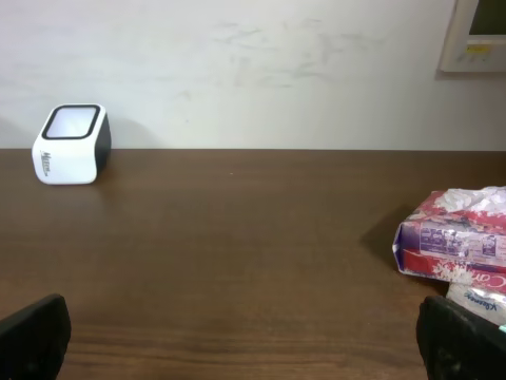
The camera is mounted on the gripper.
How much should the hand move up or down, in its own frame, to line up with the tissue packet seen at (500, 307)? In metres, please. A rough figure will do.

In the end effector's frame, the vertical correction needed to align with the tissue packet seen at (500, 307) is 0.14 metres down.

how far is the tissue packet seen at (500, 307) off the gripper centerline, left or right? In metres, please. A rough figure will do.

The horizontal offset in the image from the tool tip to the tissue packet seen at (500, 307) is 0.22 metres to the right.

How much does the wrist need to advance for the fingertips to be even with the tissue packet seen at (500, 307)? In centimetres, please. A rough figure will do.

Moving straight along its axis, the tool tip reaches the level of the tissue packet seen at (500, 307) after 14 centimetres.

